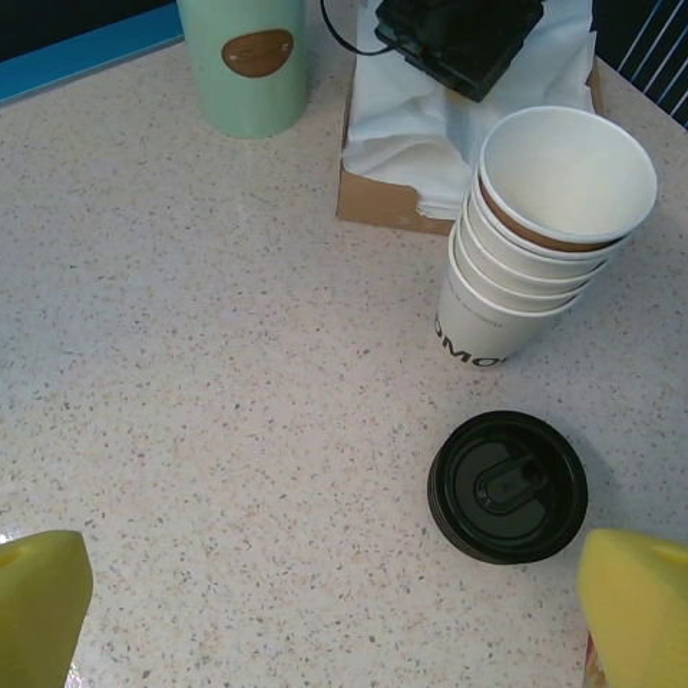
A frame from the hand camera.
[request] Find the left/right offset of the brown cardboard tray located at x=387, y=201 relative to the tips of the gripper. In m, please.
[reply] right 0.047m
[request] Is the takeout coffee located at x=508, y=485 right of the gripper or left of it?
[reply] right
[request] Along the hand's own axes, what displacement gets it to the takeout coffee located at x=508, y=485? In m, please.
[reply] right 0.112m, down 0.158m, forward 0.208m
